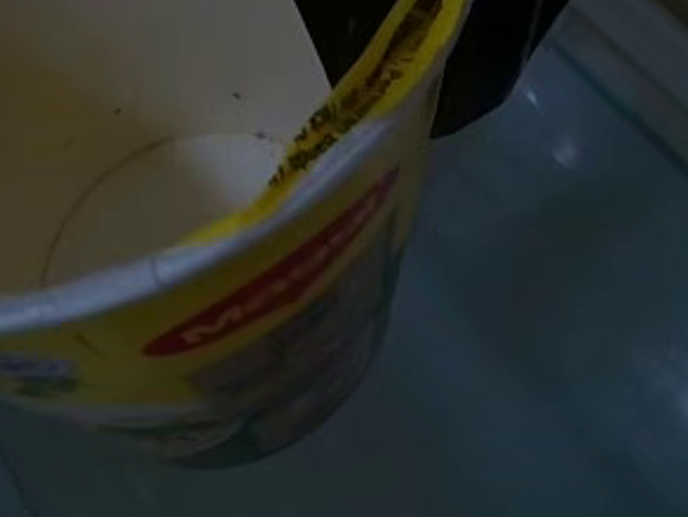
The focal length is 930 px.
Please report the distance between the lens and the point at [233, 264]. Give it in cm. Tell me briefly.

5.8 cm.

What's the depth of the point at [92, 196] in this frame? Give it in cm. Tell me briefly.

Maybe 14.8 cm.

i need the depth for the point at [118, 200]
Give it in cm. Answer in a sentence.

It's about 14.8 cm away.

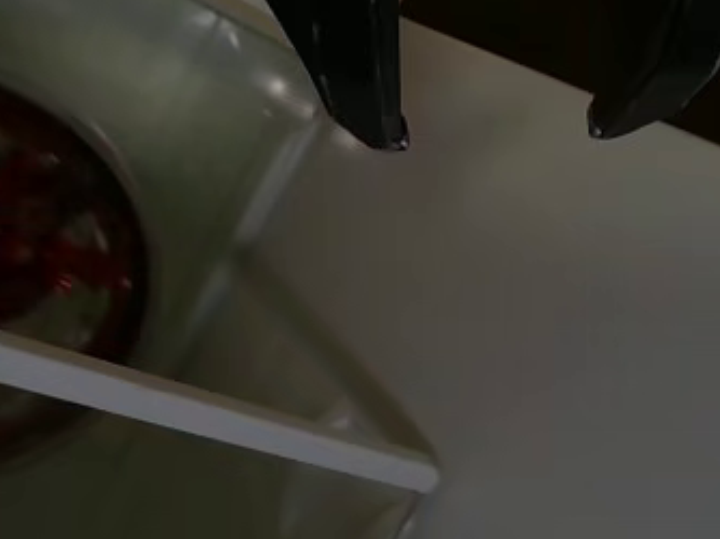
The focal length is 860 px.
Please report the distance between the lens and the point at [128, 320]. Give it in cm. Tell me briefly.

41.4 cm.

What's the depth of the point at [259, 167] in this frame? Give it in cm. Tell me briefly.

Maybe 48.2 cm.

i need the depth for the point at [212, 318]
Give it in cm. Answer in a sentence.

It's about 48.5 cm away.

